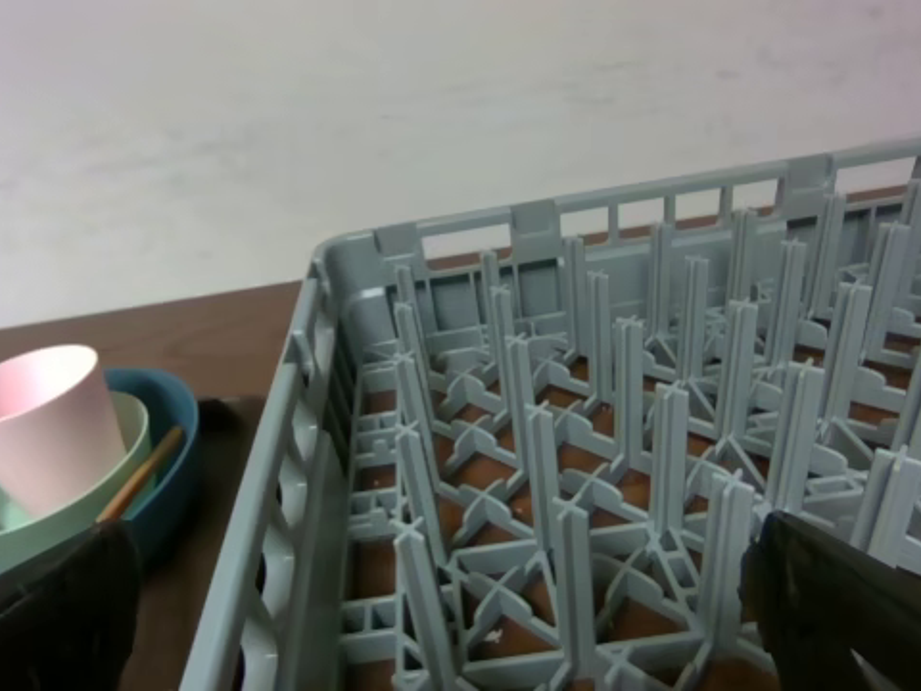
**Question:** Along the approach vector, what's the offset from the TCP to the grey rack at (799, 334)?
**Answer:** 0.293 m.

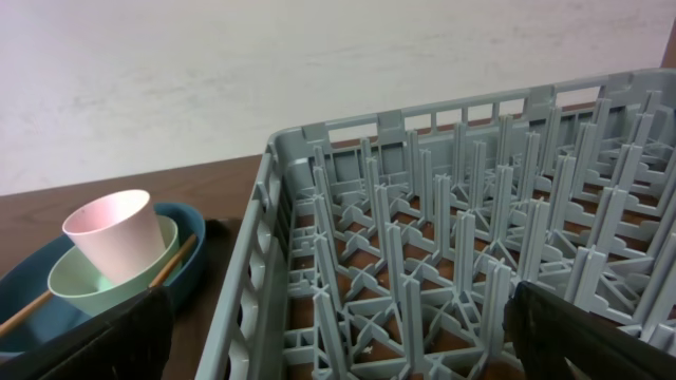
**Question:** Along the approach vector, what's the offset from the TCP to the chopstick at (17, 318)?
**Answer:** 0.139 m.

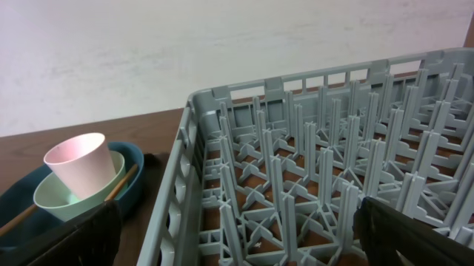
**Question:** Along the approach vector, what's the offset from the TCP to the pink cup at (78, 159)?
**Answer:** 0.189 m.

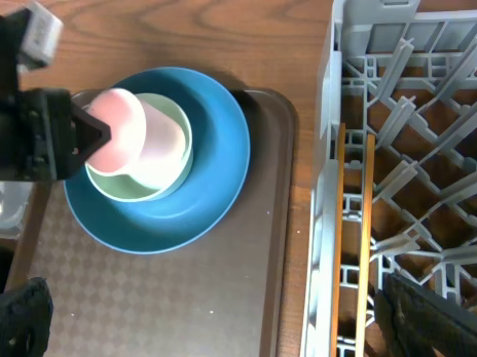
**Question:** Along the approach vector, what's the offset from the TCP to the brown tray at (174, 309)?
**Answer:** 0.182 m.

